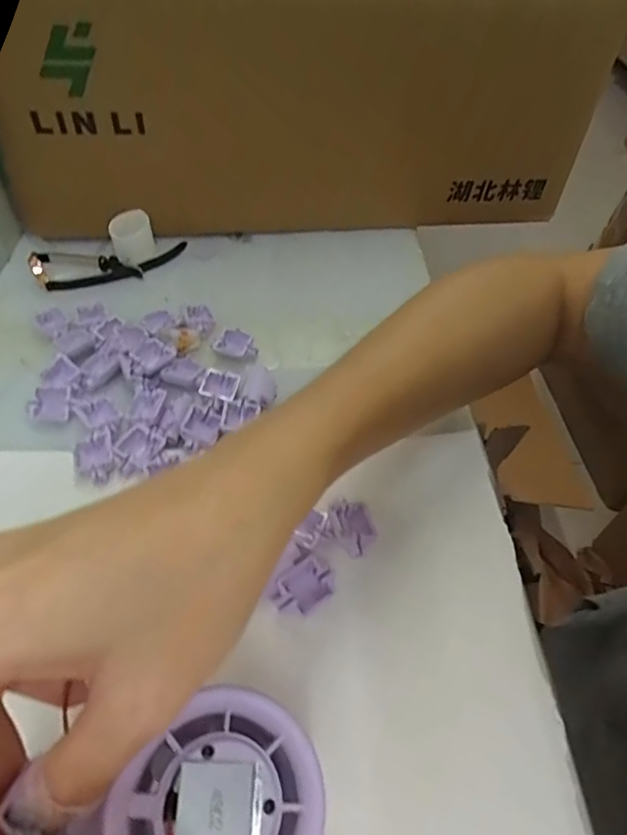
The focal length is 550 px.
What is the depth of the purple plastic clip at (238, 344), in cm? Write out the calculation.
Opposite edges: (212, 347), (256, 347)
True size ≈ 2.8 cm
Apparent size = 256 - 212 = 44 px
Distance = focal length · true size / apparent size = 550 · 2.8 / 44 = 35.0 cm
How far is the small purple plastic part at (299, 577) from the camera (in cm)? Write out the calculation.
Opposite edges: (311, 550), (280, 610)
True size ≈ 3.0 cm
Apparent size = √((311 - 280)² + (610 - 550)²) = 68 px
Distance = focal length · true size / apparent size = 550 · 3.0 / 68 = 24.3 cm
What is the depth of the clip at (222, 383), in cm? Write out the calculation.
Opposite edges: (201, 380), (238, 389)
True size ≈ 2.2 cm
Apparent size = √((238 - 201)² + (389 - 380)²) = 38 px
Distance = focal length · true size / apparent size = 550 · 2.2 / 38 = 31.8 cm
